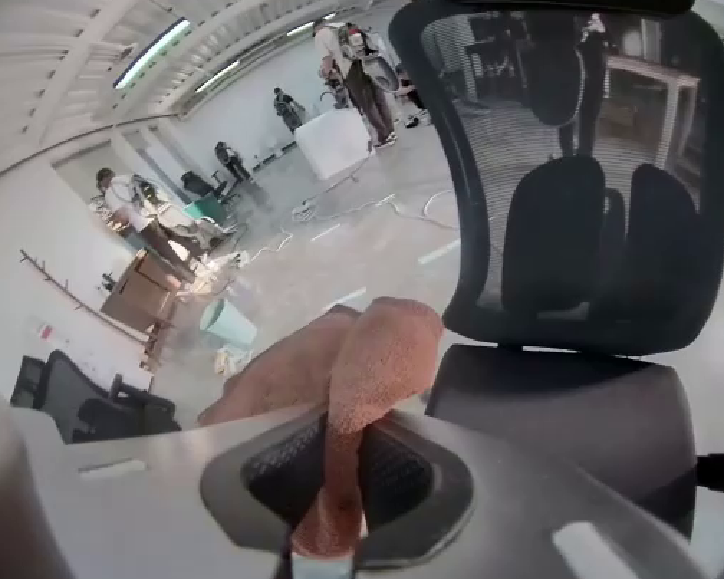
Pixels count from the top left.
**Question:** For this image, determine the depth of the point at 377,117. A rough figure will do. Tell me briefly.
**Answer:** 2.2 meters or so.

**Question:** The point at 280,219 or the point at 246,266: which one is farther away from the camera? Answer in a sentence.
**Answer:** The point at 280,219 is deeper.

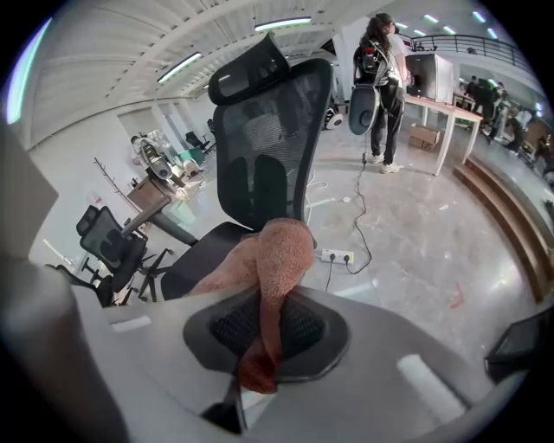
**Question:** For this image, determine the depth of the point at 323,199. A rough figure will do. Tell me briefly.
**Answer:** 1.2 meters or so.

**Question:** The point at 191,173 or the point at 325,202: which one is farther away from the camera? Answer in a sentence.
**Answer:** The point at 191,173 is deeper.

